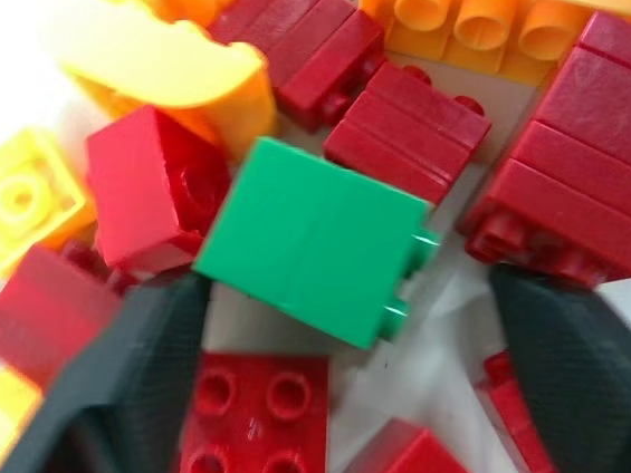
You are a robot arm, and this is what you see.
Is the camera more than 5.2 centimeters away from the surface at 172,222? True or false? True
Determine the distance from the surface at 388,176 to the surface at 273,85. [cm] 3.6 centimeters
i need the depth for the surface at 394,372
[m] 0.105 meters
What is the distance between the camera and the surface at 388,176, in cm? 9.7 centimeters
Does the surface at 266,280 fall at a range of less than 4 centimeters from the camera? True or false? False
